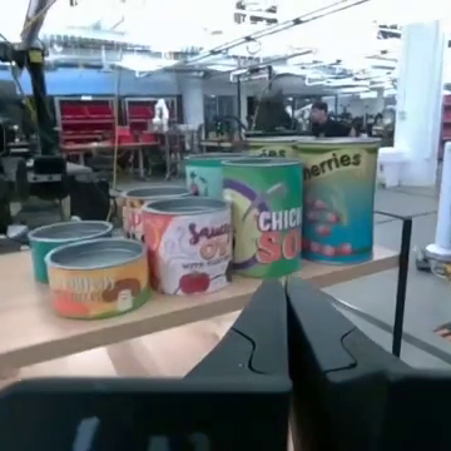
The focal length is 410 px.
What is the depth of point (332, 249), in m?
0.342
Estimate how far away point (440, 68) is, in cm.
354.8
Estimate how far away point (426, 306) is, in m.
2.244
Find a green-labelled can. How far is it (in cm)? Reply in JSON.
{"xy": [261, 179], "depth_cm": 29.8}
